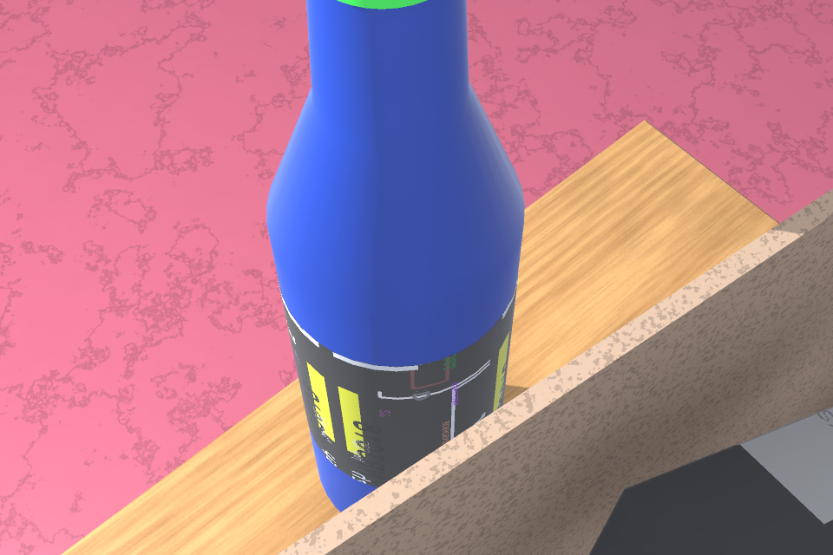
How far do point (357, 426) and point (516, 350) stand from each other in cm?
11.4

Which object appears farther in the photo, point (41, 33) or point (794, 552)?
point (41, 33)

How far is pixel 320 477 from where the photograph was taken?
0.370 meters

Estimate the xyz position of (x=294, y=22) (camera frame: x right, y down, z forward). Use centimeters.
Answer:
(-19.4, -40.4, 180.9)

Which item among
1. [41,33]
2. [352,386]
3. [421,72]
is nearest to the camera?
[421,72]

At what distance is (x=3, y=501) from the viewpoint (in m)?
1.376

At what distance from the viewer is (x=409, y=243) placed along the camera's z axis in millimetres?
237

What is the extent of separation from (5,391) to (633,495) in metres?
1.369

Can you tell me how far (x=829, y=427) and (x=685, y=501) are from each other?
0.052 m

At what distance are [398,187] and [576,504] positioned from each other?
3.51 inches

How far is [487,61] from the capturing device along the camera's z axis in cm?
176.0

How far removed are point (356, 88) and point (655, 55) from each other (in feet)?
5.339

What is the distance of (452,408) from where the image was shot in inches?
11.56

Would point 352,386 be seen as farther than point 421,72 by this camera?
Yes

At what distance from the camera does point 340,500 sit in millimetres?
359

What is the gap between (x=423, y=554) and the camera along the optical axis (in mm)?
220

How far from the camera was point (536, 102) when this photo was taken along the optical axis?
171.3 cm

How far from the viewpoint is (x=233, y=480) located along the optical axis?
376mm

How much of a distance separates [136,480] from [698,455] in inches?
46.32

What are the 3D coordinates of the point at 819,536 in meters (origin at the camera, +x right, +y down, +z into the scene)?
(0.078, 0.050, 0.220)

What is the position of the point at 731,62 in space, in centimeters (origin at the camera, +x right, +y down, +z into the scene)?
(48.5, -33.0, 175.3)

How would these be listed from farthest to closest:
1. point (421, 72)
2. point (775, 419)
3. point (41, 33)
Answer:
point (41, 33), point (775, 419), point (421, 72)
